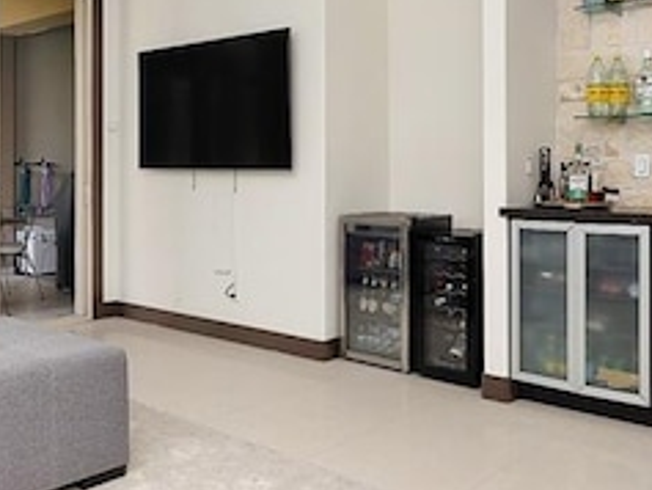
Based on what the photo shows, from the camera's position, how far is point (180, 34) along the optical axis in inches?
209

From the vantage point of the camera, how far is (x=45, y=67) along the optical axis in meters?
8.46

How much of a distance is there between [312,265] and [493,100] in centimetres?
149

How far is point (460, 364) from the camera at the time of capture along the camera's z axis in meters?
4.23

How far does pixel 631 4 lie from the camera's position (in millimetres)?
3869

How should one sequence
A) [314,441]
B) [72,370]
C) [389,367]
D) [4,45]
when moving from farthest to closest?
[4,45]
[389,367]
[314,441]
[72,370]

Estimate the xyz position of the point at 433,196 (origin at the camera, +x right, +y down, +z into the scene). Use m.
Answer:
(0.66, -0.31, 4.88)

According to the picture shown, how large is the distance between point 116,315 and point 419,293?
2.58 meters

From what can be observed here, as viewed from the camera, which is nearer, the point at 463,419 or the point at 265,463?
the point at 265,463

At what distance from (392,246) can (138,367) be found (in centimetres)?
158

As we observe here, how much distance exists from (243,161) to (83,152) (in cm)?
156

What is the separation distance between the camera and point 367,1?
4797 millimetres

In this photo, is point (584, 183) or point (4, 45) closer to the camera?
point (584, 183)

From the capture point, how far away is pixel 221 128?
16.3ft

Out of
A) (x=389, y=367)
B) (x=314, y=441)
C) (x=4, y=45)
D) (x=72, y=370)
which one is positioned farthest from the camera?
(x=4, y=45)

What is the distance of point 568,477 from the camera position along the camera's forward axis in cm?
301

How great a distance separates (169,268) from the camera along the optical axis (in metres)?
5.55

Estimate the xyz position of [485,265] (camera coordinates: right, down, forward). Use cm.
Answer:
(79, 9, 397)

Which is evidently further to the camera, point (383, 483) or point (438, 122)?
point (438, 122)

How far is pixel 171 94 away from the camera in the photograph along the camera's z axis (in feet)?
17.3

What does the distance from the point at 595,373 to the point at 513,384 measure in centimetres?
41

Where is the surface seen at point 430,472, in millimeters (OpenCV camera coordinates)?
(384, 831, 3047)

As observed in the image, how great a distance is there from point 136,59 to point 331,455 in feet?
11.7
